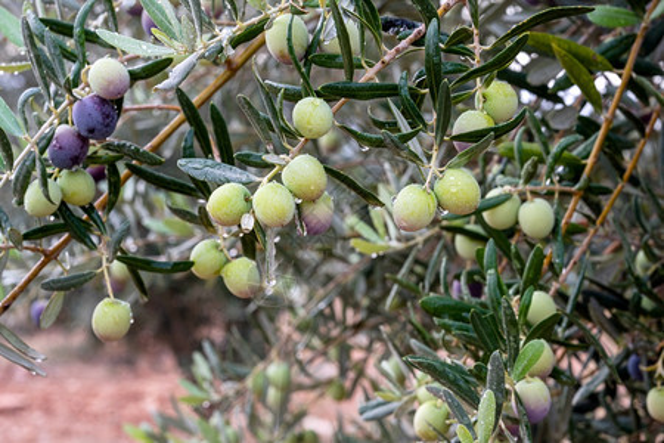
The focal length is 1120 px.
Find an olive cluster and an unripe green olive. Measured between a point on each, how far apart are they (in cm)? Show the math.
Olive cluster: pixel (78, 141), depth ≈ 48.2 cm
Unripe green olive: pixel (282, 37), depth ≈ 46.3 cm
Difference in the image plane ≈ 9.8 cm
Depth difference = 48.2 − 46.3 = 1.9 cm
Straight-line distance = √(difference in the image plane² + depth difference²) = √(9.8² + 1.9²) = 10.0 cm
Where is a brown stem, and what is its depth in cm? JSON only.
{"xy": [608, 205], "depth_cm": 57.3}
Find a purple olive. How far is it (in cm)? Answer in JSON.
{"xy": [95, 117], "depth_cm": 47.2}
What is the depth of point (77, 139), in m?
0.48
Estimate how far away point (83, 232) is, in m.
0.52
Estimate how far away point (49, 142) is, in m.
0.49
